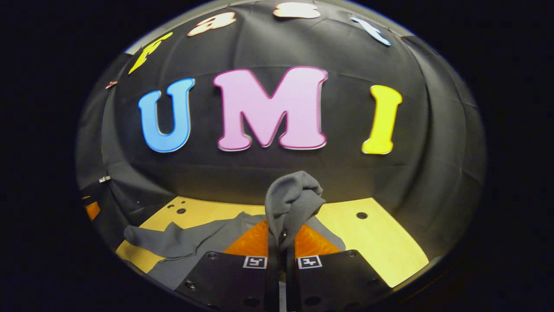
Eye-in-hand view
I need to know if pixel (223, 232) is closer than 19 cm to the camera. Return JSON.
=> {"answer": false}
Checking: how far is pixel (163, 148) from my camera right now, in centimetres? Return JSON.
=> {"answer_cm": 42}
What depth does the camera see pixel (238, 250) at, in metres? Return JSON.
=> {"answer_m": 0.08}
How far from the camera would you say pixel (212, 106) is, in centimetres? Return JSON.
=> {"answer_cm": 38}
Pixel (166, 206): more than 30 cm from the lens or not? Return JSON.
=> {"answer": true}
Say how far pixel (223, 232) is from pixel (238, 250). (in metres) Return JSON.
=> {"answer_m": 0.45}
